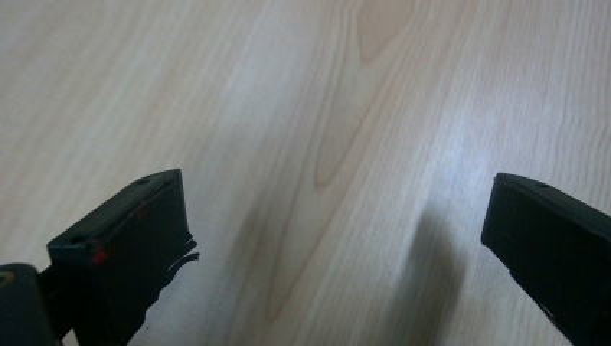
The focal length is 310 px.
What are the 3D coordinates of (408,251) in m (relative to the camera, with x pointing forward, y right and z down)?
(0.112, 0.037, 0.028)

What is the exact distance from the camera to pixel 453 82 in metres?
0.130

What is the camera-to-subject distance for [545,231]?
0.229 ft

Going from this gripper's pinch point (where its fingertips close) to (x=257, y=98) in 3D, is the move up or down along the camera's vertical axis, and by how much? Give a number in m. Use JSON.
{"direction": "up", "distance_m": 0.039}

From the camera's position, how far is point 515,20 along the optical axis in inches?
5.40

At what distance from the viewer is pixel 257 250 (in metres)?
0.116

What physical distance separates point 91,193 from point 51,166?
24mm

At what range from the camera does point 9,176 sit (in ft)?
0.427

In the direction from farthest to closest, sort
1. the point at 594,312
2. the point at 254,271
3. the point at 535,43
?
the point at 535,43, the point at 254,271, the point at 594,312

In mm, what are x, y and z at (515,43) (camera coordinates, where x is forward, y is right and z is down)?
(134, 91, -56)

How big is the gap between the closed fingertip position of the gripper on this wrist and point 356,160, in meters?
0.019

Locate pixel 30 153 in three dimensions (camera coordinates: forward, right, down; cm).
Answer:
(13.3, -11.7, -0.9)

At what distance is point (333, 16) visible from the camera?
5.63 inches

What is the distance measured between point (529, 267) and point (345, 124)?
0.255ft

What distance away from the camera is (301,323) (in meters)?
0.108

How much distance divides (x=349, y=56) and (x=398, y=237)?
0.079 metres

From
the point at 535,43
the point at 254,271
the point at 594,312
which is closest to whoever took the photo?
the point at 594,312

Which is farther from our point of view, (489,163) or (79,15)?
(79,15)

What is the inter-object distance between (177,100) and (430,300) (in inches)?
5.01

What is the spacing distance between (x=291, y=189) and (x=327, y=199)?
0.014 metres

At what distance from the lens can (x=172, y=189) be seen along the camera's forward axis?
0.248 feet

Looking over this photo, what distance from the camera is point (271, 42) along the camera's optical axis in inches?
5.55

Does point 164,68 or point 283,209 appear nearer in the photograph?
point 283,209

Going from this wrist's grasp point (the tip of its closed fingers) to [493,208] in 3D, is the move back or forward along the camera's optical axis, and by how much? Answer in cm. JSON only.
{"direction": "back", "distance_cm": 2.8}

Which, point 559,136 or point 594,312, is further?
point 559,136

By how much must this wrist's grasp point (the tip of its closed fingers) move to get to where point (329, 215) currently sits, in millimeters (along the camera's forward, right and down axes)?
(4, -1, 8)

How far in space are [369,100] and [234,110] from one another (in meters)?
0.057
